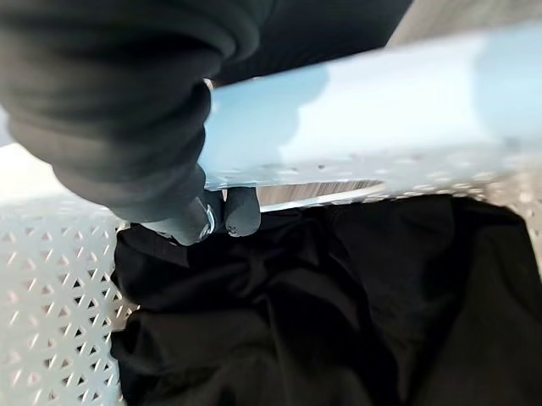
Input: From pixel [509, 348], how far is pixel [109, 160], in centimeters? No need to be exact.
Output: 20 cm.
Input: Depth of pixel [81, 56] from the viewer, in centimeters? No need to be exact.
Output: 4 cm.
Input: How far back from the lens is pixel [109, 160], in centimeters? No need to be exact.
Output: 5 cm.
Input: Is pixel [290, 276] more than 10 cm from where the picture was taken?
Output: Yes.
